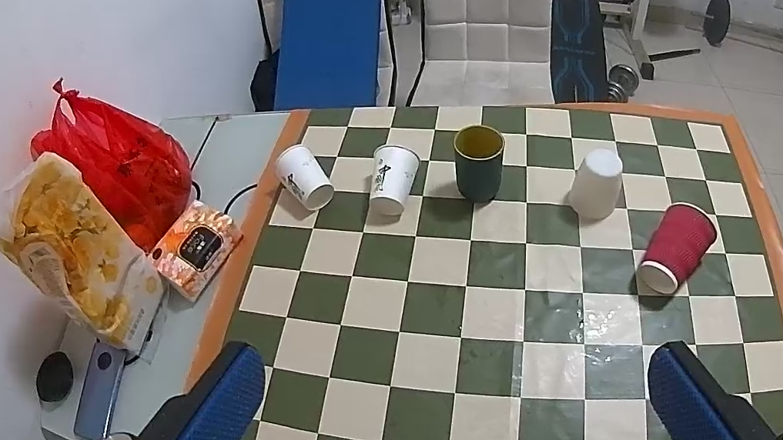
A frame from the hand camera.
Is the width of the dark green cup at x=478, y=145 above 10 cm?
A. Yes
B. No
B. No
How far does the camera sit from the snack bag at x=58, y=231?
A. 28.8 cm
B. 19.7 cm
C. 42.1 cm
C. 42.1 cm
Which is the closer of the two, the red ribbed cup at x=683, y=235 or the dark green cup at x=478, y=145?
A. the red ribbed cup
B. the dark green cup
A. the red ribbed cup
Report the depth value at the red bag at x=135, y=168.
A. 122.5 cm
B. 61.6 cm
B. 61.6 cm
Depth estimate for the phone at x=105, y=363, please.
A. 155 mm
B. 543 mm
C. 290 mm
B. 543 mm
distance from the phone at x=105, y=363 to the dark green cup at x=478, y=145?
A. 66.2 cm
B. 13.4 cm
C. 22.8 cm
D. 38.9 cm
A. 66.2 cm
